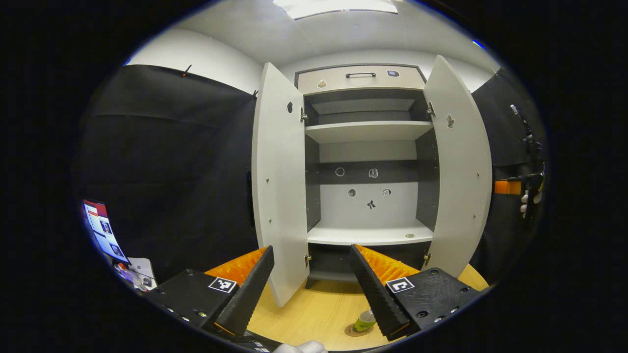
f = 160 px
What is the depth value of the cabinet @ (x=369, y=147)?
688 mm
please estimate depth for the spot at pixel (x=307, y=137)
592 mm
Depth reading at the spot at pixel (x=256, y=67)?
1395 mm
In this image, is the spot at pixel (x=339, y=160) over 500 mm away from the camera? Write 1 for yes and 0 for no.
1
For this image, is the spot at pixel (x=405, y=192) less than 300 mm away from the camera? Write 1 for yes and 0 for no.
0
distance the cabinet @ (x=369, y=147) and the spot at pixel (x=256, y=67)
1851 mm
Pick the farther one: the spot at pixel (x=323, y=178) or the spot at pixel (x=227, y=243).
the spot at pixel (x=227, y=243)
